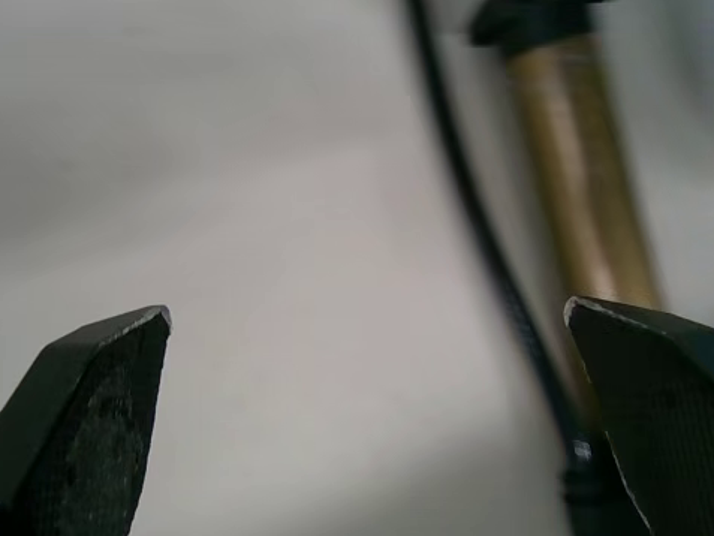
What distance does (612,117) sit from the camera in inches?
7.06

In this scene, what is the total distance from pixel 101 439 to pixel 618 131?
0.168 m

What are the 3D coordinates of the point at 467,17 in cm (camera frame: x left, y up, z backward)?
(-3.5, 7.9, -18.7)

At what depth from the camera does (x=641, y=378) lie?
0.275 feet

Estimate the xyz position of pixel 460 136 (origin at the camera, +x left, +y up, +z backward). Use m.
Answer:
(-0.032, 0.041, -0.186)

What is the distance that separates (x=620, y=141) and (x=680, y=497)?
0.130 m

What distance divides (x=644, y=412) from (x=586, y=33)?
128 millimetres

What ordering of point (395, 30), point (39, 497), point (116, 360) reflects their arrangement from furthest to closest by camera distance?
point (395, 30), point (116, 360), point (39, 497)

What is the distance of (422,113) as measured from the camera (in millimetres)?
182

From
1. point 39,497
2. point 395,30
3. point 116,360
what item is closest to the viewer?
point 39,497

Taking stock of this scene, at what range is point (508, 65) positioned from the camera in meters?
0.183

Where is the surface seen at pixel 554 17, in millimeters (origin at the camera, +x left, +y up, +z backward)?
(-56, 71, -170)

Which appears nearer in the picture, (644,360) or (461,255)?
(644,360)

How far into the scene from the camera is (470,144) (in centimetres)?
18.8

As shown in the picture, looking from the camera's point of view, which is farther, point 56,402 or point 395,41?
point 395,41

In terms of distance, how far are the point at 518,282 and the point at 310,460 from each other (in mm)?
85

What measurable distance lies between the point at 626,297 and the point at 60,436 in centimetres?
16.7

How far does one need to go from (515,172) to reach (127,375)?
0.484 feet

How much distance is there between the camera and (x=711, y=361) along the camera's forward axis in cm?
7.2

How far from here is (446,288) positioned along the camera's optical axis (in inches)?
7.28

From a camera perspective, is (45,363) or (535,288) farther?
(535,288)

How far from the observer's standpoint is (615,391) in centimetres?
9.2

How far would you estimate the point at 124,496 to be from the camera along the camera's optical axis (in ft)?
0.262
